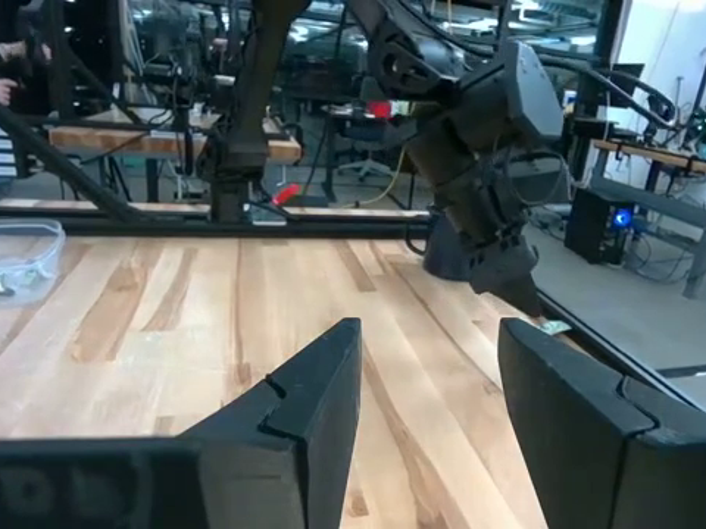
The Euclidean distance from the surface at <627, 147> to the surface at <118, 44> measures 3.1 m.
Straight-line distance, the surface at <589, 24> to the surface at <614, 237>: 2.2 m.
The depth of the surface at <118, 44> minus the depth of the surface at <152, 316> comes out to 1.4 m.
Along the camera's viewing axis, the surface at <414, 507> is 0.3 m out.
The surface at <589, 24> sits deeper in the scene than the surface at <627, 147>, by 0.9 m.
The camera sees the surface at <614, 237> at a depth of 3.2 m.
